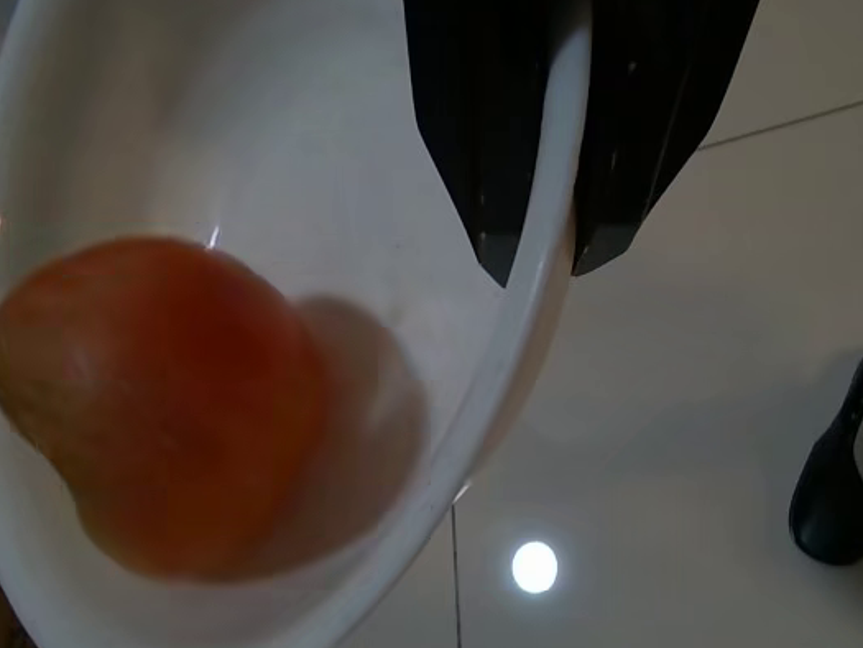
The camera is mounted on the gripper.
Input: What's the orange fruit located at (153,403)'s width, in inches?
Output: 2.0 in
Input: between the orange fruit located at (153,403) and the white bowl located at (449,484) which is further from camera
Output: The orange fruit
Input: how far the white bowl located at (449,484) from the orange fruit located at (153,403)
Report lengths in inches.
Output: 2.5 in
